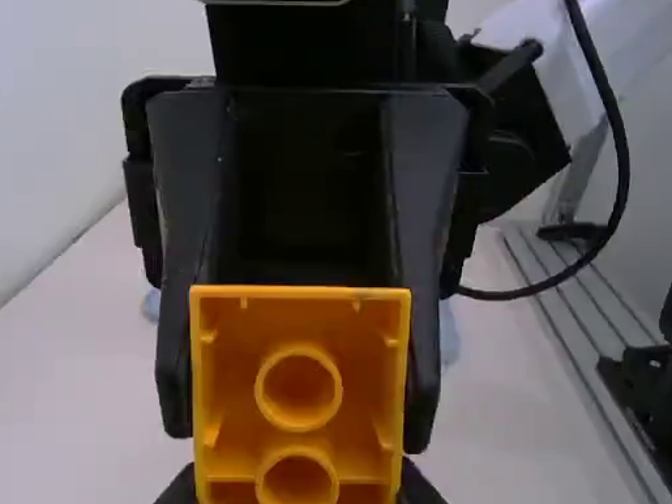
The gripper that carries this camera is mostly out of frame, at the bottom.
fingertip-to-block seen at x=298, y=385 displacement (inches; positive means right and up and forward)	[0.0, 1.0, -0.1]
